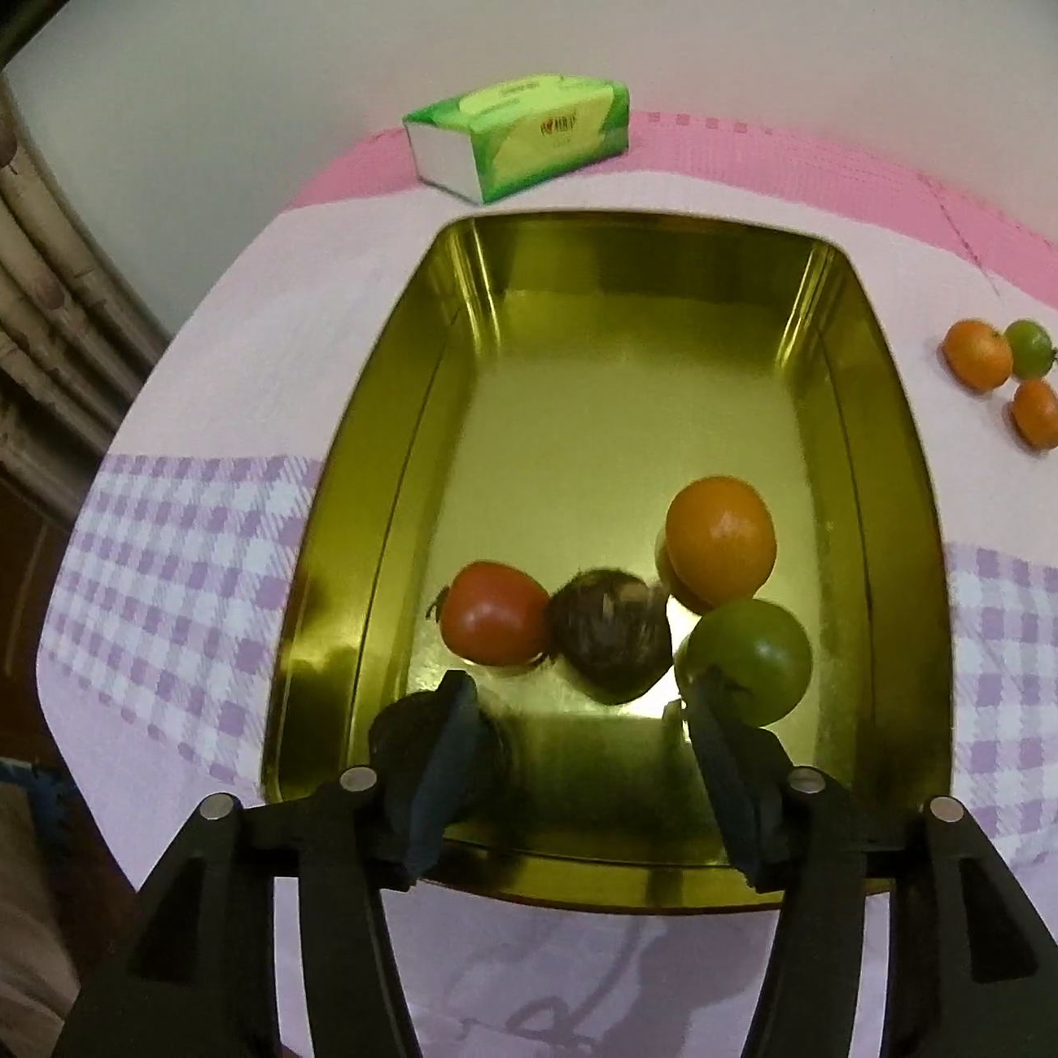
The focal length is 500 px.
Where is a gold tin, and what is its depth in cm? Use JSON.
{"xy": [878, 455], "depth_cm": 15.2}
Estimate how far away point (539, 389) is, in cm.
19.7
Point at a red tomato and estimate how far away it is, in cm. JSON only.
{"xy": [495, 611], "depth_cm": 13.7}
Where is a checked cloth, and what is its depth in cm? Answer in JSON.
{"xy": [195, 554], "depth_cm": 18.0}
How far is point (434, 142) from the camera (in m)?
0.244
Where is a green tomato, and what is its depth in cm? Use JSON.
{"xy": [749, 660], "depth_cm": 12.3}
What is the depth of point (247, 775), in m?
0.144
